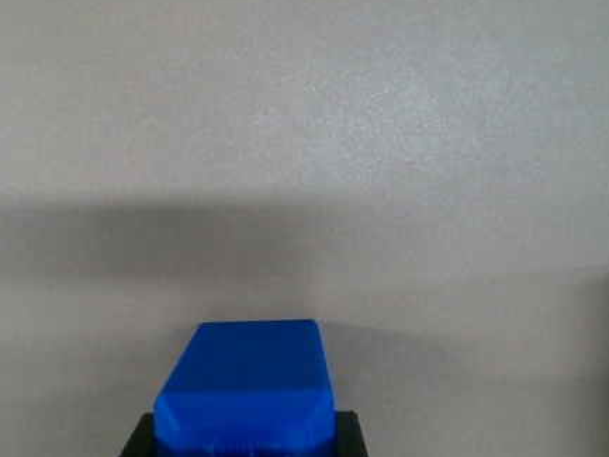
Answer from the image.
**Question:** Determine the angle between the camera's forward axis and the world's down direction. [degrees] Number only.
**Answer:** 5

